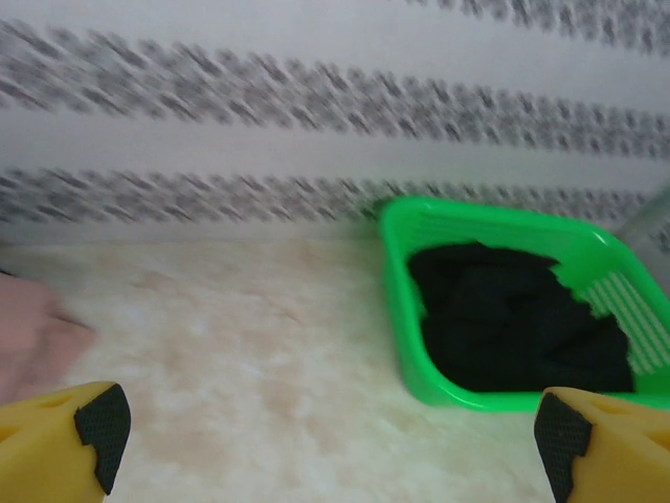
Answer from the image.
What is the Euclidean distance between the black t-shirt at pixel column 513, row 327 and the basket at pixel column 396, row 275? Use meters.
Approximately 0.141 meters
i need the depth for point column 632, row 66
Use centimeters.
Approximately 46.3 centimeters
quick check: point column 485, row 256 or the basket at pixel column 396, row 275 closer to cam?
The basket at pixel column 396, row 275
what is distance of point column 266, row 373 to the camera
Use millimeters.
Approximately 421 millimeters
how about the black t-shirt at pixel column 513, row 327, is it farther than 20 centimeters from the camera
Yep
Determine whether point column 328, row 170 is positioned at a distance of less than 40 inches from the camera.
Yep
